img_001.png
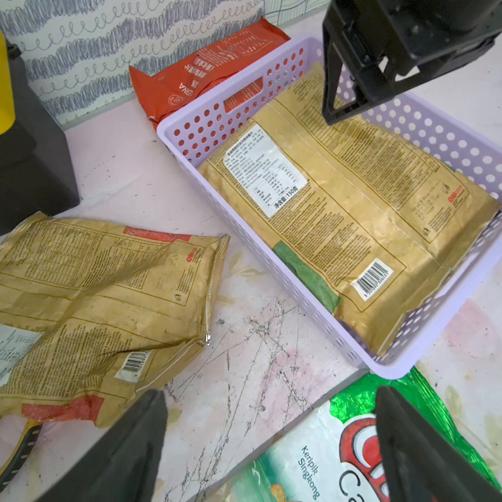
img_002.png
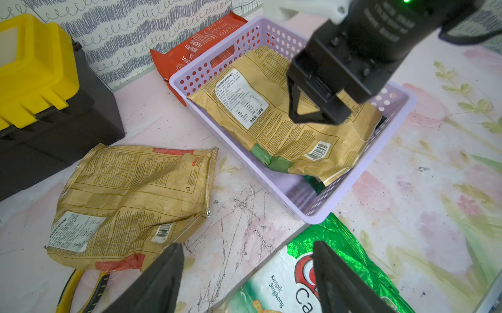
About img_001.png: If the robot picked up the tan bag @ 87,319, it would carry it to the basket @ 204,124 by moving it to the right in the frame.
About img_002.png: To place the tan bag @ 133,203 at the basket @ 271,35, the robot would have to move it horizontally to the right in the image.
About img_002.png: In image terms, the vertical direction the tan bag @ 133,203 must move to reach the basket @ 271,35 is up.
